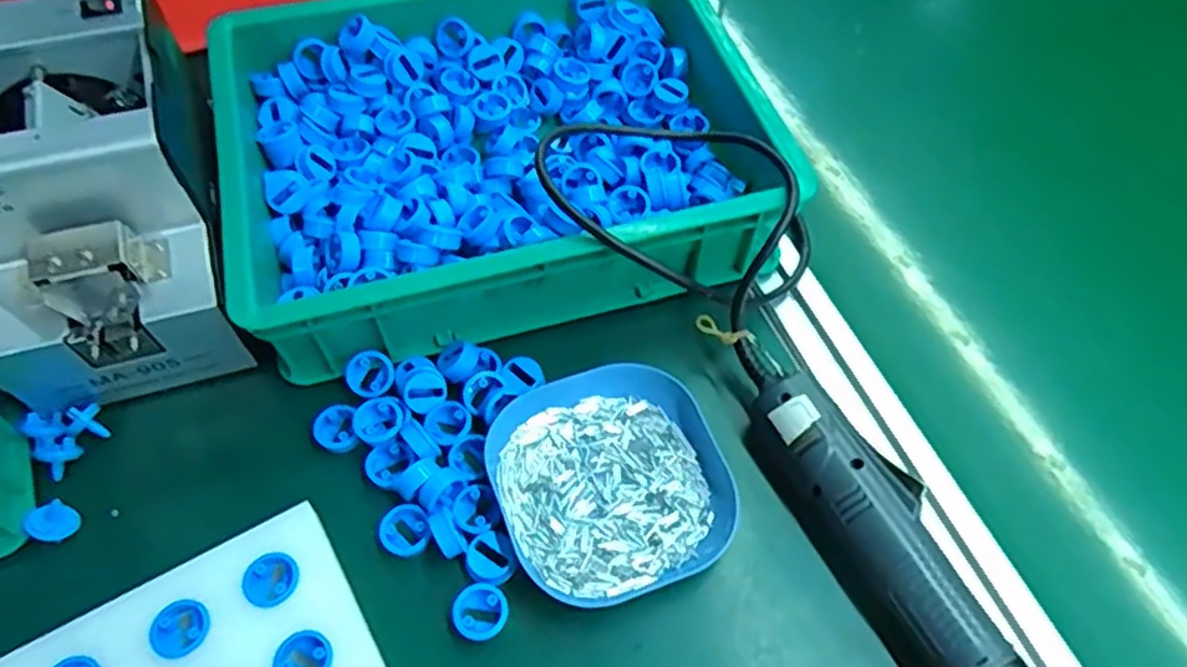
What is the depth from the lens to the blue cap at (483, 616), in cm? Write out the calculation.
Edge pixels: (479, 582), (479, 642)
Actual size parallel to the image plane ≈ 3.1 cm
Size in pixels = 642 − 582 = 60 px
Focal length ≈ 790 px
Distance from the camera = focal length × actual size ÷ size in pixels = 790 × 3.1 ÷ 60 = 40.8 cm
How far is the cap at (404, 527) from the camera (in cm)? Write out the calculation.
Edge pixels: (405, 503), (405, 558)
Actual size parallel to the image plane ≈ 2.9 cm
Size in pixels = 558 − 503 = 55 px
Distance from the camera = focal length × actual size ÷ size in pixels = 790 × 2.9 ÷ 55 = 41.7 cm
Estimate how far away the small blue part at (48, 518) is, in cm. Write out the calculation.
Edge pixels: (22, 521), (82, 521)
Actual size parallel to the image plane ≈ 3.2 cm
Size in pixels = 82 − 22 = 60 px
Distance from the camera = focal length × actual size ÷ size in pixels = 790 × 3.2 ÷ 60 = 42.1 cm
